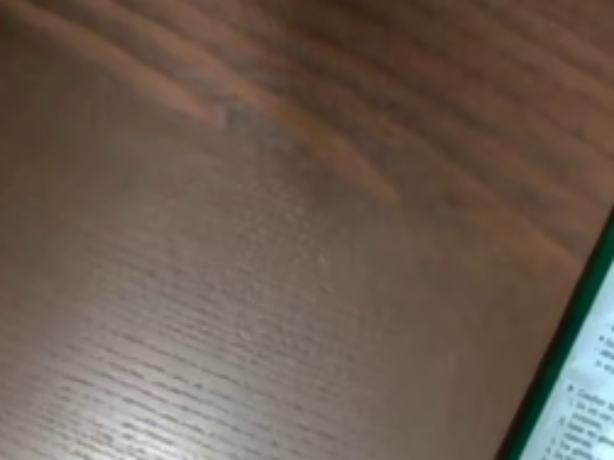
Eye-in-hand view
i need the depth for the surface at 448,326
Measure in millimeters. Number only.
251
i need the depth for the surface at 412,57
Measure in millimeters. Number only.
248
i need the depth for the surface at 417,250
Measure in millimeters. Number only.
250
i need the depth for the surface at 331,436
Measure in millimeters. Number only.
252
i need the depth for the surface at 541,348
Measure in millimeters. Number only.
251
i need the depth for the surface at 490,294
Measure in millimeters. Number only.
250
